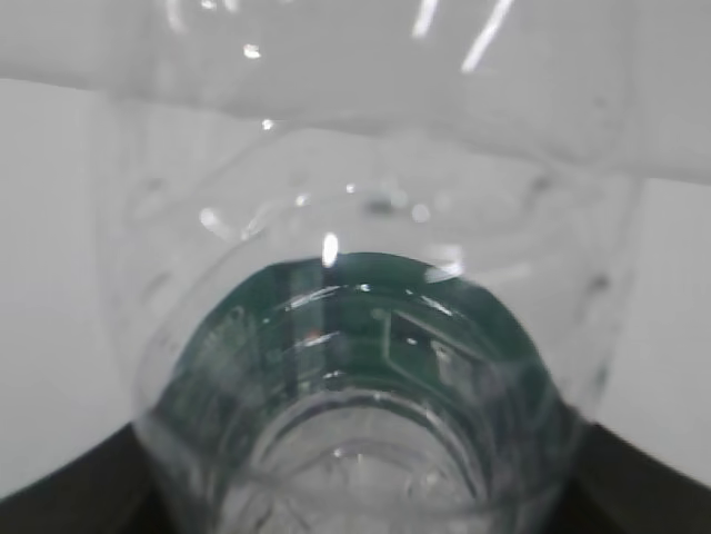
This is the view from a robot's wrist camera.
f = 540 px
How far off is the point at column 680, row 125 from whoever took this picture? About 36.7cm
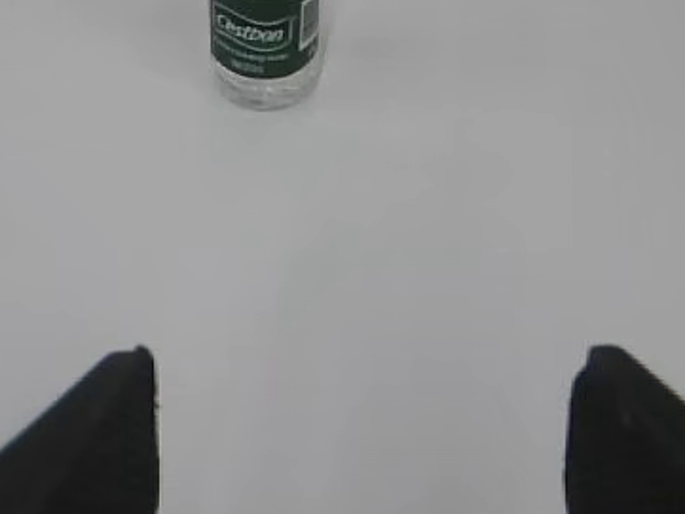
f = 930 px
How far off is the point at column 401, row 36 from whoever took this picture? About 52.9cm
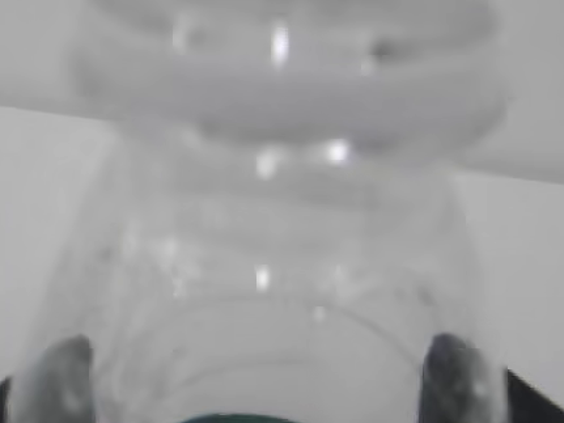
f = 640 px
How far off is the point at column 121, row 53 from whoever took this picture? About 38.1cm
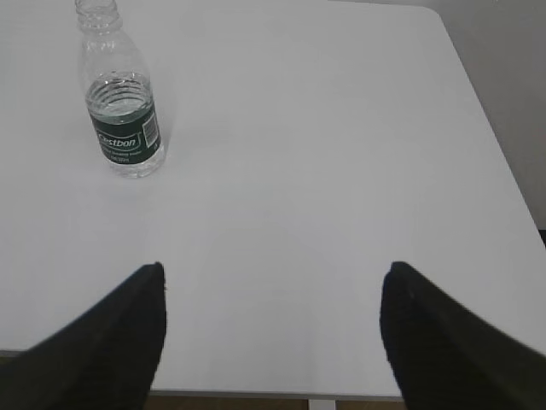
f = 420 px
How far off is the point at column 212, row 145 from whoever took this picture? About 47.5cm
